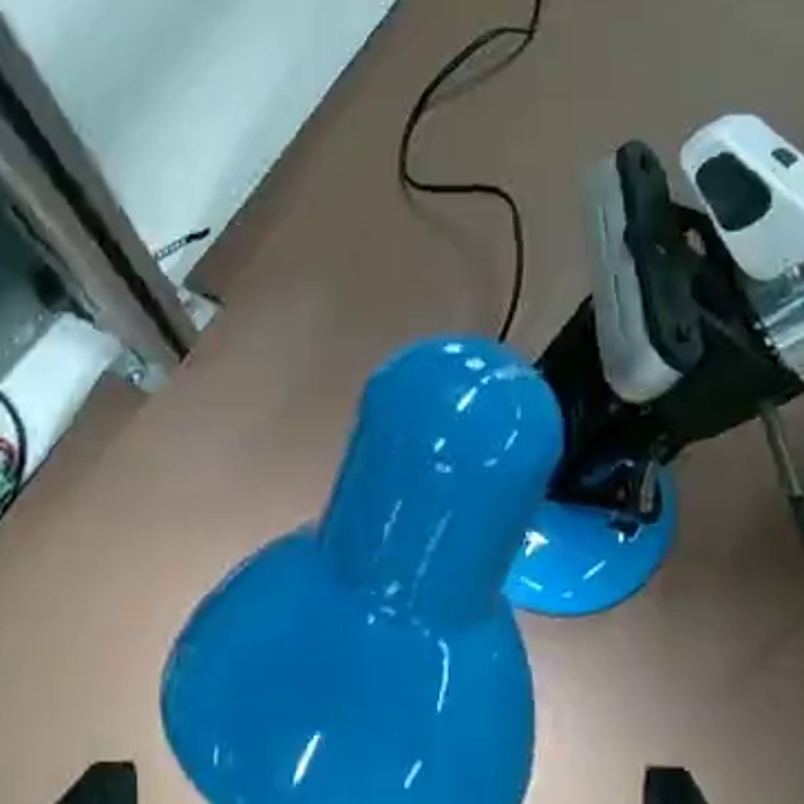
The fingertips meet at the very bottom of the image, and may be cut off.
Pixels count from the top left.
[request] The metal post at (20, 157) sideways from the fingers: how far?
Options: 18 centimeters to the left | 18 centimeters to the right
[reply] 18 centimeters to the left
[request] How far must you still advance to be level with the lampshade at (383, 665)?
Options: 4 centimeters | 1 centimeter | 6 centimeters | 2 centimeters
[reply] 6 centimeters
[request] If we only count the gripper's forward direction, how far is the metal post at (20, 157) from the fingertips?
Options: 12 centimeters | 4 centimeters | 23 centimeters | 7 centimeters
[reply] 23 centimeters
